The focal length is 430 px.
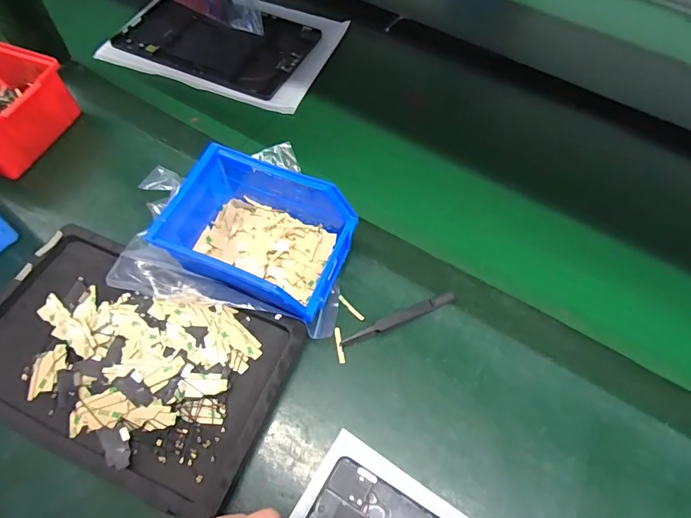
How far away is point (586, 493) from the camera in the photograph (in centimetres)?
32.0

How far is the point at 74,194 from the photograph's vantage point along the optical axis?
1.563ft

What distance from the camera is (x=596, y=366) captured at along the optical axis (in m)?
0.371

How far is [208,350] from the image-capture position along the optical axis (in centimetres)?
34.6

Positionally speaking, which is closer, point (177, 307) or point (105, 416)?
point (105, 416)

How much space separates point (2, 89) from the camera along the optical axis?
0.561m

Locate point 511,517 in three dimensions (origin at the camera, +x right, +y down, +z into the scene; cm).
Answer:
(12.1, 18.9, 31.1)

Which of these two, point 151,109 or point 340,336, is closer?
point 340,336

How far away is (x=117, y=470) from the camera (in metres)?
0.299

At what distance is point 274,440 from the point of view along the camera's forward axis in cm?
32.8

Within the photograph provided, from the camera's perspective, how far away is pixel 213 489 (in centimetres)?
29.5

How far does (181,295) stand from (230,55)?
0.399 meters

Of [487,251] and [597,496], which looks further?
[487,251]

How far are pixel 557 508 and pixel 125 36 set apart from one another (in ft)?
2.516

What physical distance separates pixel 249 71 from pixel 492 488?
561mm

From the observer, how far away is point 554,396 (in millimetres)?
354

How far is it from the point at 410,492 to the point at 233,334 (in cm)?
18.3

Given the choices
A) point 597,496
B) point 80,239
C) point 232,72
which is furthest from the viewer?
point 232,72

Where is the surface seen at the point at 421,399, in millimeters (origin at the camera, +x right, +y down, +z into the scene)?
(62, 115, 347)

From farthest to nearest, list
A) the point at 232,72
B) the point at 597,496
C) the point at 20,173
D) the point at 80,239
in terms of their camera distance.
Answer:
the point at 232,72 > the point at 20,173 > the point at 80,239 > the point at 597,496

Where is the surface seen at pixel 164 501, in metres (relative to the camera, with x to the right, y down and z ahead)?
(-0.124, 0.166, 0.292)

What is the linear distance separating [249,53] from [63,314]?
0.428 m

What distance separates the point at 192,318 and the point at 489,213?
32.5cm
